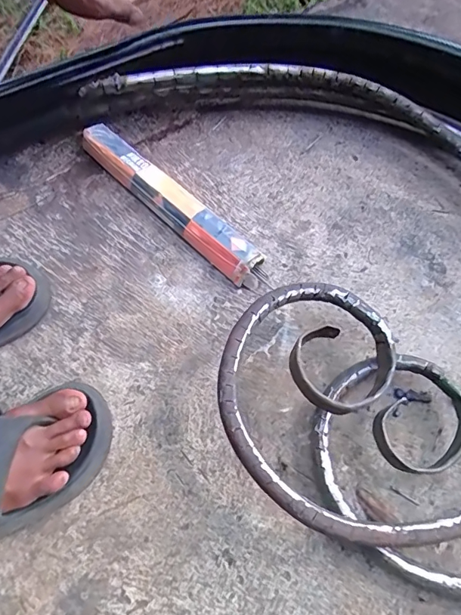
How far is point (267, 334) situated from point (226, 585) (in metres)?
0.263

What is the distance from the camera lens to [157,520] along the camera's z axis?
453 mm

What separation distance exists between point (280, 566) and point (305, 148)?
1.731 feet

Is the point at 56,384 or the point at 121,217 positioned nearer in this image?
the point at 56,384

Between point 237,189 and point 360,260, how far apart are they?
0.191 meters

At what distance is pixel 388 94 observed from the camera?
0.604 meters

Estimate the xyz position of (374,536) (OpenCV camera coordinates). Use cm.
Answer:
(12.8, 20.4, 39.4)

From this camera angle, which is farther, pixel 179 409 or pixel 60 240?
pixel 60 240

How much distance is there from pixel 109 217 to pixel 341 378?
359mm

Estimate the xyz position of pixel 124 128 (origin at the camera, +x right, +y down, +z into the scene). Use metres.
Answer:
(-0.154, -0.260, 0.644)

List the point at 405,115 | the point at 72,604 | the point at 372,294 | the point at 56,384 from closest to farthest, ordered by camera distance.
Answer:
the point at 72,604 → the point at 56,384 → the point at 372,294 → the point at 405,115

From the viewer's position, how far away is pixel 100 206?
23.43 inches

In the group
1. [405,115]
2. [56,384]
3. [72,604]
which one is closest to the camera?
[72,604]

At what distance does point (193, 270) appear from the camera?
56.1 cm

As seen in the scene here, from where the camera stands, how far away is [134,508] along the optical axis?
457 millimetres

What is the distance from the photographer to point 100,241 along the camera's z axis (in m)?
0.573

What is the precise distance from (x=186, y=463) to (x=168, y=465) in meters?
0.018

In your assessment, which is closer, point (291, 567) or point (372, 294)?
point (291, 567)

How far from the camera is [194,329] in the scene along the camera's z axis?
1.741ft

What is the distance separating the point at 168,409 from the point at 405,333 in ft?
0.969

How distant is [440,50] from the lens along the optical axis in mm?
612

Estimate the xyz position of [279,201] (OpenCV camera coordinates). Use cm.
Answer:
(6.6, -14.5, 60.4)

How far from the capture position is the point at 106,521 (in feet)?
1.481
